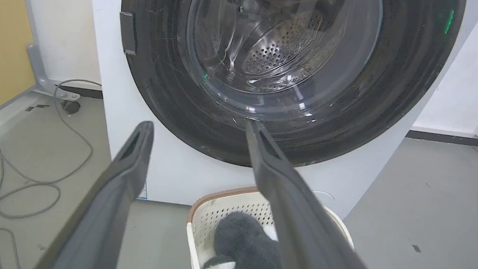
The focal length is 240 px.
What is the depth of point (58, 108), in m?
0.993
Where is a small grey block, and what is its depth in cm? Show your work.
Location: (128, 39)
Endpoints: (126, 11), (130, 55)
Apparent span = √((130 - 126)² + (55 - 11)²) = 44 px
Physical span ≈ 6.3 cm
Distance from the camera = focal length · physical span / apparent span = 240 · 6.3 / 44 = 34.4 cm
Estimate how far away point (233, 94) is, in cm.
47.6
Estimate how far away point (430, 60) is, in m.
0.335
